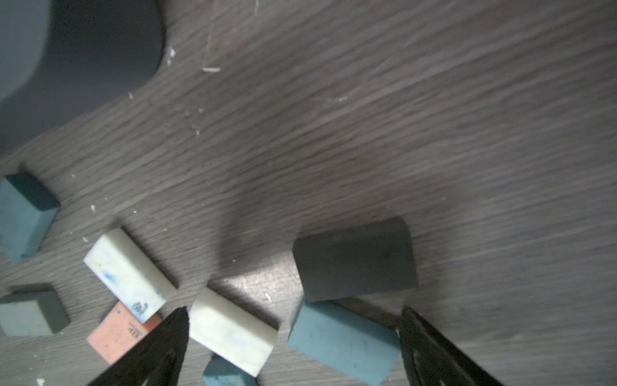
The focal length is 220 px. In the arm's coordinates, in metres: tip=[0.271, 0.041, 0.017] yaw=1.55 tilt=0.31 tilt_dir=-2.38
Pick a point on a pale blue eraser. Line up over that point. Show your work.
Pale blue eraser: at (341, 341)
Where the gripper would land: (300, 315)
Gap right in the image: about 0.018 m
Gap up in the image: about -0.010 m
Image right, in the arm's axes = (cos(yaw), sin(yaw)) = (cos(1.55), sin(1.55)) = (0.021, 1.000)
Image up, in the arm's axes = (-sin(yaw), cos(yaw)) = (-1.000, 0.021)
Move = gap right * image right + gap up * image up = 0.018 * (0.021, 1.000) + (-0.010) * (-1.000, 0.021) = (0.010, 0.018) m
New position = tip + move = (0.271, 0.041) + (0.010, 0.018) = (0.281, 0.059) m
Length of the move = sqrt(0.010^2 + 0.018^2) = 0.021 m
Lined up to begin with (within 0.02 m)? 0.021 >= 0.02, so no
